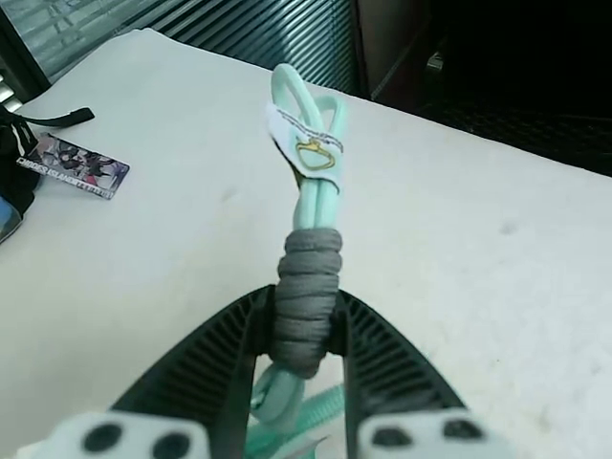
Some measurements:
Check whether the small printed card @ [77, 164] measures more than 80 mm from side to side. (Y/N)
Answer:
N
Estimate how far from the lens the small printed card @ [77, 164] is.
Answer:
Maybe 45.0 cm.
